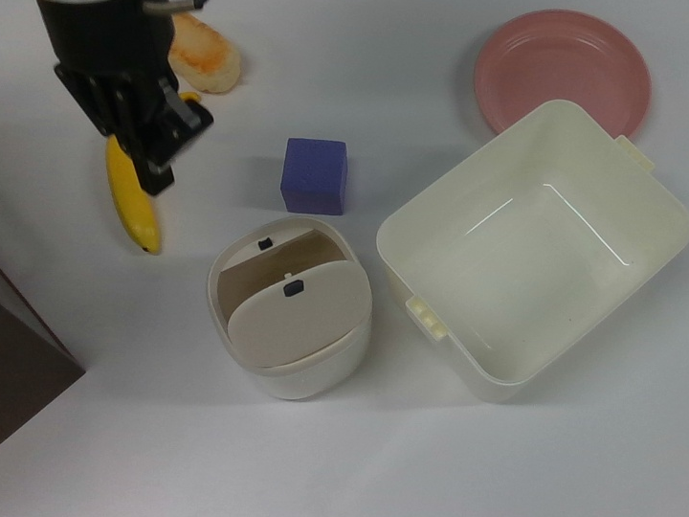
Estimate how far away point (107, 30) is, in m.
0.495
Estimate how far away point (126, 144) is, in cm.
59.5
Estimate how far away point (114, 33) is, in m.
0.497
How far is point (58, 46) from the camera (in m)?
0.511
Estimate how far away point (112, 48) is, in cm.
50.3
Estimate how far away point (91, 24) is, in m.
0.490
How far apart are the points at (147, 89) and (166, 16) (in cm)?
4.7
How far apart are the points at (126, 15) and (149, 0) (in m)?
0.018
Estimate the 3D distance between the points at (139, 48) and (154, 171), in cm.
12.1
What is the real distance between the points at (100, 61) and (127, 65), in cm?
1.5
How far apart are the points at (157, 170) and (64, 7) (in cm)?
14.7
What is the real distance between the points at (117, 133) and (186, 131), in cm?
8.0
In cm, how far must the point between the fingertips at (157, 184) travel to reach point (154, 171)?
2.8
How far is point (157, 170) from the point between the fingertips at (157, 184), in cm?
3.0
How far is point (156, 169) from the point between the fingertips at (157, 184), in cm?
3.0
